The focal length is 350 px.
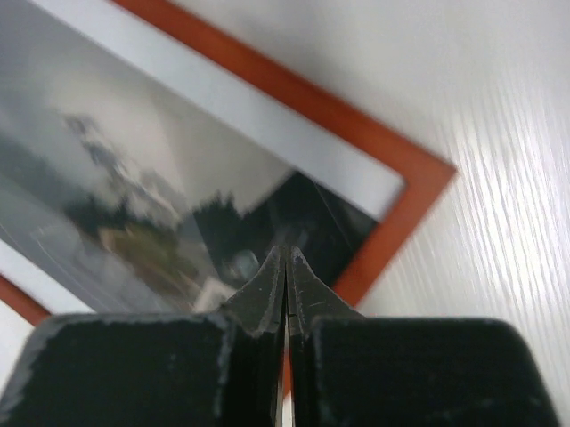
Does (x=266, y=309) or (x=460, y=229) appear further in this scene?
(x=460, y=229)

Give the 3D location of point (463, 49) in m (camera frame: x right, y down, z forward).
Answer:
(0.105, -0.101, 0.211)

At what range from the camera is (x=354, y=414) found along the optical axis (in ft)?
0.092

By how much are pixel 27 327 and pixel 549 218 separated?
50.1cm

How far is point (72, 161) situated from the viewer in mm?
326

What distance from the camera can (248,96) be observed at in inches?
10.13

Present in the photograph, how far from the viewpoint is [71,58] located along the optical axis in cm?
30.1

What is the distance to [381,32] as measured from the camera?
0.223m

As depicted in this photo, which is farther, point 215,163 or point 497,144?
point 215,163

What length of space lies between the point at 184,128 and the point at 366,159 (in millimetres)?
149

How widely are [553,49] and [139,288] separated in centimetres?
36.8

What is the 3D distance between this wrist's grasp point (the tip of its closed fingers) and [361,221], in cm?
11.0

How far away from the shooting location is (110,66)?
0.954 feet

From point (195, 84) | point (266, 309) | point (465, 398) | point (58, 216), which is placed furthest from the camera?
point (58, 216)

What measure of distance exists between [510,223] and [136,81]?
303mm

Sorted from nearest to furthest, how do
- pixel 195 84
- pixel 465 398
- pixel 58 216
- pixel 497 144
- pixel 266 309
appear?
pixel 465 398
pixel 266 309
pixel 497 144
pixel 195 84
pixel 58 216

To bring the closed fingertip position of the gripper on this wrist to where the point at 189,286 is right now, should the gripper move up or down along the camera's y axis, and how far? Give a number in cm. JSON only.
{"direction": "down", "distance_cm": 4.9}

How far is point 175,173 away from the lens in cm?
29.2

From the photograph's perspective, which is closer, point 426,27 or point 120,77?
point 426,27

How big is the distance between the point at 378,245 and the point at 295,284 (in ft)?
0.515

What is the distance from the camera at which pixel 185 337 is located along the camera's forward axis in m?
0.032

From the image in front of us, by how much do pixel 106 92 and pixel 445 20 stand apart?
0.272 meters

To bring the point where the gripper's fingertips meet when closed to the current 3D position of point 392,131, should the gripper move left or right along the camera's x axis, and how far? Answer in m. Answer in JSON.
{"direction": "right", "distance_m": 0.066}

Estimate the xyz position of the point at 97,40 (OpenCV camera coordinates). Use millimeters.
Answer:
(-168, -148, 290)

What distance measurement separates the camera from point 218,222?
0.936 ft

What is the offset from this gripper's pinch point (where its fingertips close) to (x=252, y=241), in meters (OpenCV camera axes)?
(-0.031, 0.005, 0.128)

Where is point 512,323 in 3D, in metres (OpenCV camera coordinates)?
(0.151, 0.076, 0.234)
